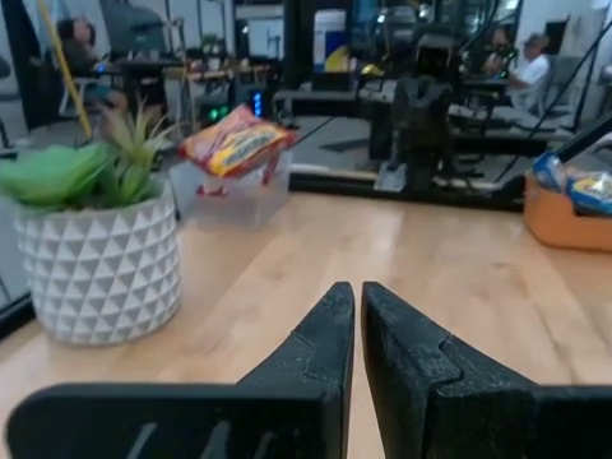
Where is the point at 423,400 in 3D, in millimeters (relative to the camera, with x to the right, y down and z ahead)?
(17, 25, 60)

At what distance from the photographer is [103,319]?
35.6cm

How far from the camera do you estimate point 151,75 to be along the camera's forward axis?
421.1cm

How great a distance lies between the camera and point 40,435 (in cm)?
3.7

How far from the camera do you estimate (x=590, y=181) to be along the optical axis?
56.4cm

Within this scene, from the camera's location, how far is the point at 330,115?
3.776 ft

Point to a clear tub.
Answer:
(242, 189)

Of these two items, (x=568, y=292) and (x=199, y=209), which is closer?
(x=568, y=292)

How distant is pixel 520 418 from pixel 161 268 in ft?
1.221

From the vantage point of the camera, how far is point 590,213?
0.553 m

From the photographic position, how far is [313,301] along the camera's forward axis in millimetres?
441

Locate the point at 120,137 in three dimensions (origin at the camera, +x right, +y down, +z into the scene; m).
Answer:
(-0.171, -0.085, 0.385)

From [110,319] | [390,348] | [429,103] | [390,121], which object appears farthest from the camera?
[390,121]

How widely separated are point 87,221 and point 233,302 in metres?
0.170

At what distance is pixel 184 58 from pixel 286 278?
4639mm

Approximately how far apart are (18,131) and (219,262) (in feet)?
17.640

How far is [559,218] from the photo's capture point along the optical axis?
55.2 cm

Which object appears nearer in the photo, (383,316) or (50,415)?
(50,415)
